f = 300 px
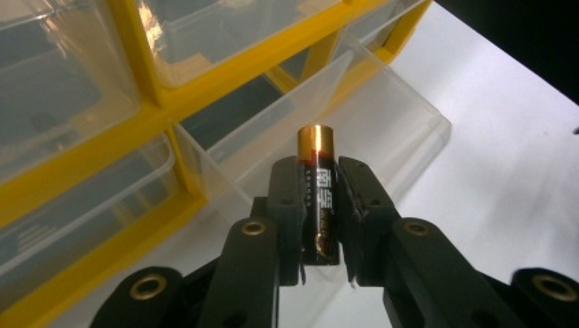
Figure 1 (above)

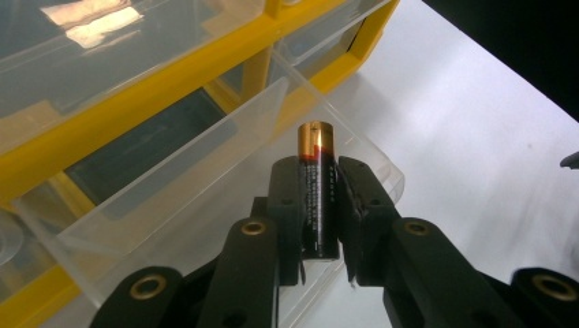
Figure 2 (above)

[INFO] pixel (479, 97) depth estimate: 31cm
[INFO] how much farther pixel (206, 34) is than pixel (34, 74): 3cm
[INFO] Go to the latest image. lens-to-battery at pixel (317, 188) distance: 9cm
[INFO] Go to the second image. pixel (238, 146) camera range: 18cm
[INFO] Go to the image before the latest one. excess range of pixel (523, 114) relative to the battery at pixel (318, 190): 24cm
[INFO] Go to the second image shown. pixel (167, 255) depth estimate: 19cm
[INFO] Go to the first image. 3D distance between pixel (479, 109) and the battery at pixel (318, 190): 32cm
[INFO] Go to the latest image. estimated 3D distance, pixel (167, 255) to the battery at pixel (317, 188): 15cm
